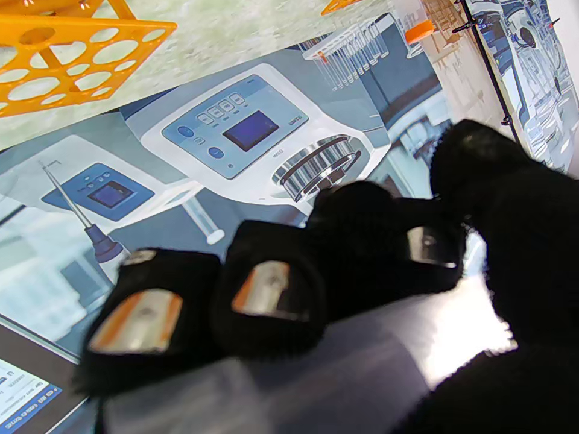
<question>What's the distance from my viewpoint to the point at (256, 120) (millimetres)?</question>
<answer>about 795 mm</answer>
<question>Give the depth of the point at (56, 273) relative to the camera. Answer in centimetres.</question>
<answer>about 53.5 cm</answer>
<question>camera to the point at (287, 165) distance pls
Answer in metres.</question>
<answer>about 0.817 m</answer>
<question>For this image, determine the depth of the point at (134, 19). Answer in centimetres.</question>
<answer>about 20.3 cm</answer>
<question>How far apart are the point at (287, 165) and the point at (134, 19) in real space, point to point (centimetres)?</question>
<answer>about 62.1 cm</answer>
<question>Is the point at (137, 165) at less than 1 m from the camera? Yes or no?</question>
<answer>yes</answer>
